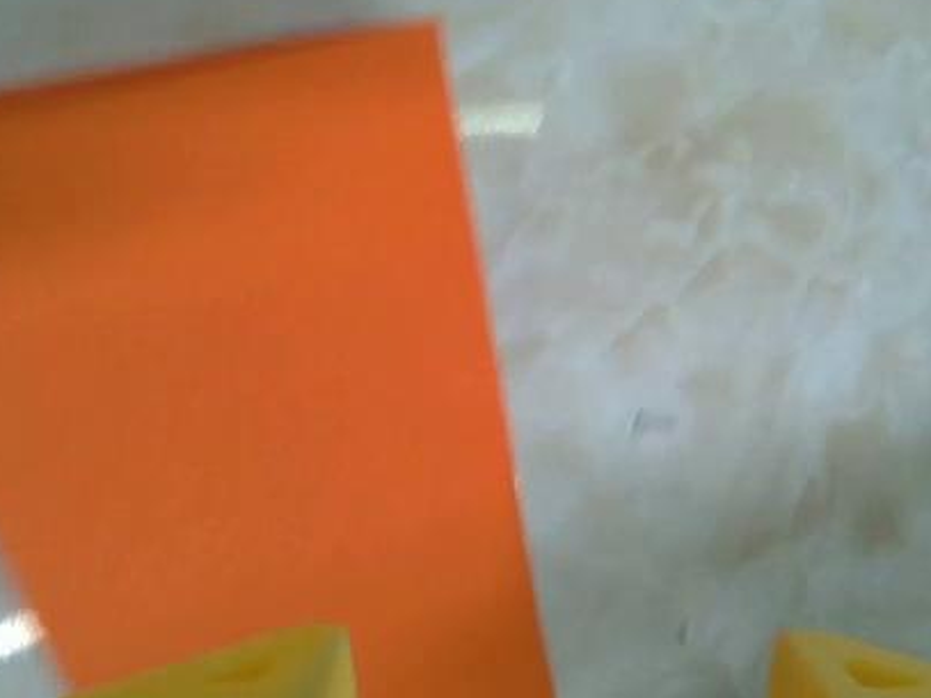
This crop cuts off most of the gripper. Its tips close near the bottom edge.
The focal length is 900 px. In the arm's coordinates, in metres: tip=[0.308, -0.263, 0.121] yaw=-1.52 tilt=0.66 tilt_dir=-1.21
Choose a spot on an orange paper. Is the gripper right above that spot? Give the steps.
Orange paper: at (181, 294)
Spot straight below the gripper: (247, 403)
Offset right in the image ≈ -0.010 m
Offset up in the image ≈ 0.024 m
Image right, in the arm's axes = (cos(yaw), sin(yaw)) = (cos(-1.52), sin(-1.52)) = (0.051, -0.999)
Image up, in the arm's axes = (-sin(yaw), cos(yaw)) = (0.999, 0.051)
Move = offset right × image right + offset up × image up = -0.010 × (0.051, -0.999) + 0.024 × (0.999, 0.051) = (0.023, 0.011) m
Target = tip + move = (0.308, -0.263) + (0.023, 0.011) = (0.331, -0.252) m
Length of the move = √(0.023² + 0.011²) = 0.025 m
Lined up (within 0.02 m)? 0.025 ≥ 0.02, so no
